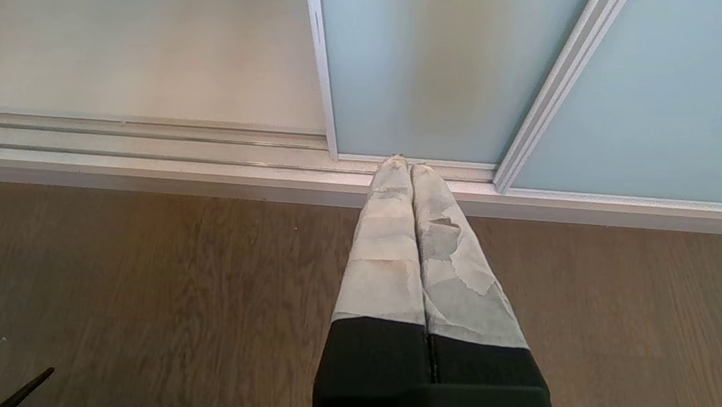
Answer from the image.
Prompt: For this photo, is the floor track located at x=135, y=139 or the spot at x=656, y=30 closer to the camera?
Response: spot at x=656, y=30

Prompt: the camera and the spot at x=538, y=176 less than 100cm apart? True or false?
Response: True.

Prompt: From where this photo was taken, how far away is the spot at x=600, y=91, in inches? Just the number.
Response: 18.5

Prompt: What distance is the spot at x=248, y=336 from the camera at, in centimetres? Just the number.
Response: 68.5

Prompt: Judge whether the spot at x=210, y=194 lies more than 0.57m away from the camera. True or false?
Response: True.

